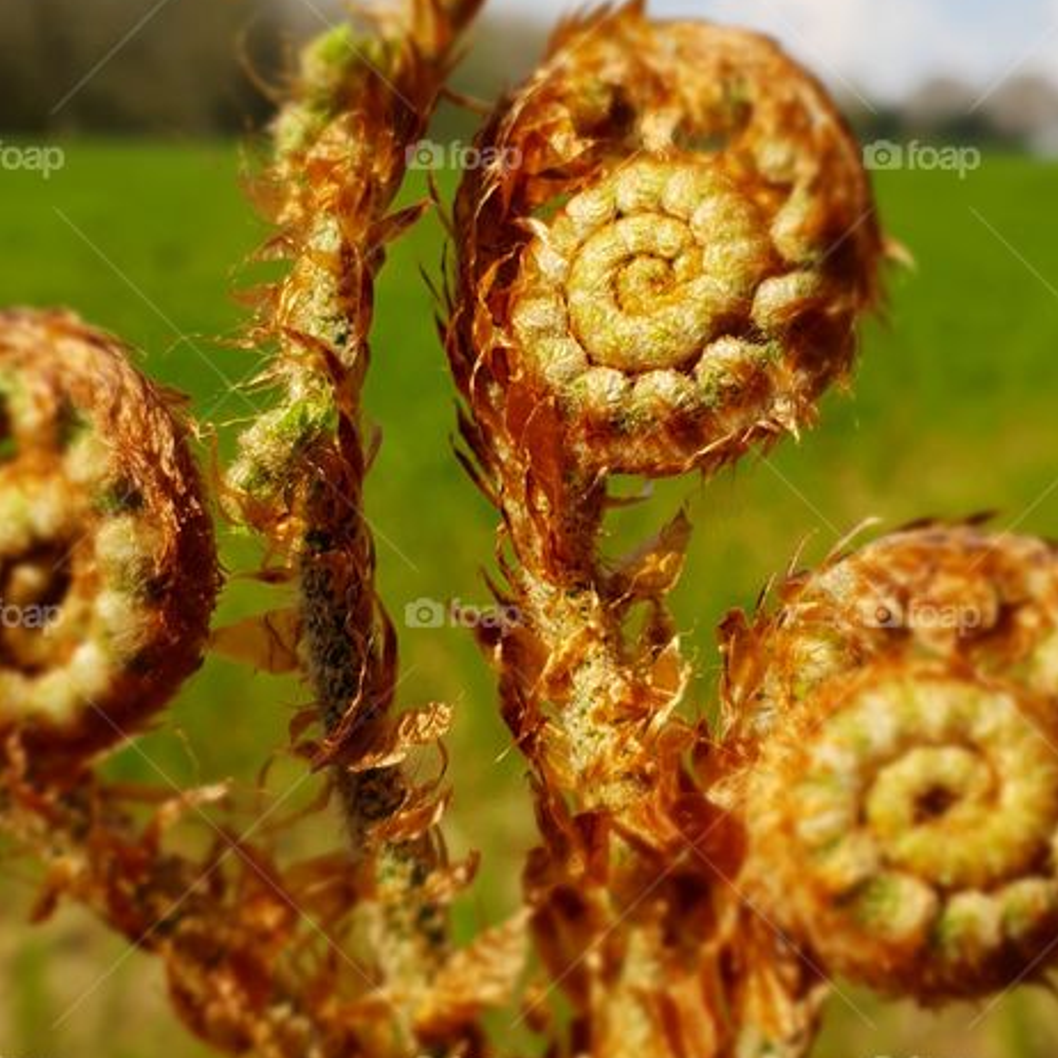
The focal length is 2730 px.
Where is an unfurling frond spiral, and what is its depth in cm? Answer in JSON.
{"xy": [946, 763], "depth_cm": 18.5}
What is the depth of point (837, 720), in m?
0.187
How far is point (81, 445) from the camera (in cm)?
17.8
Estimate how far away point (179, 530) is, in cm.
17.3
